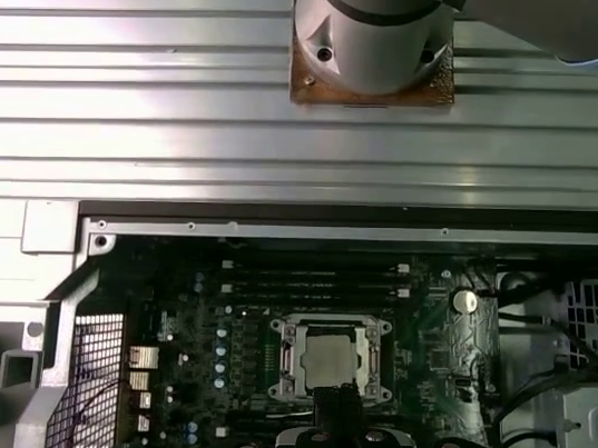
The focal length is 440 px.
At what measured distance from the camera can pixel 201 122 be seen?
43.9 cm

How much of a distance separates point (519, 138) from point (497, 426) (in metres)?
0.264

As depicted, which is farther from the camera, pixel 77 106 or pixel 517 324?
pixel 77 106

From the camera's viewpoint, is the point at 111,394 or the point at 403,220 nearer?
the point at 403,220

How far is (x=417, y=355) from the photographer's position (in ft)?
1.208

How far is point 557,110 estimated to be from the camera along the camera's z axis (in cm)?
42.5

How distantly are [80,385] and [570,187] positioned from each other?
0.442 meters

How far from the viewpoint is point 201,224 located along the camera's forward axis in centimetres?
24.3

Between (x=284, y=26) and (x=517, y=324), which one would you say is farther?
(x=284, y=26)

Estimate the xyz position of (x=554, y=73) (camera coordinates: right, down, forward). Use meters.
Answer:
(0.254, -0.150, 0.432)

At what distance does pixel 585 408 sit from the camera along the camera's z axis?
0.279m

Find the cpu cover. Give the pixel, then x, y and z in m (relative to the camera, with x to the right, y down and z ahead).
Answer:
[371,352], at (0.060, 0.108, 0.365)

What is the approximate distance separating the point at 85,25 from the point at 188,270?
0.939 ft

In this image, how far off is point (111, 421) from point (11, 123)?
312 millimetres

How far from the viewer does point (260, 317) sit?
0.379 metres

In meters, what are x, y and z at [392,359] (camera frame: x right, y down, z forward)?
(0.079, 0.115, 0.368)

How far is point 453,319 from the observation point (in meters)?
0.372

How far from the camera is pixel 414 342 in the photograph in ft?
1.214
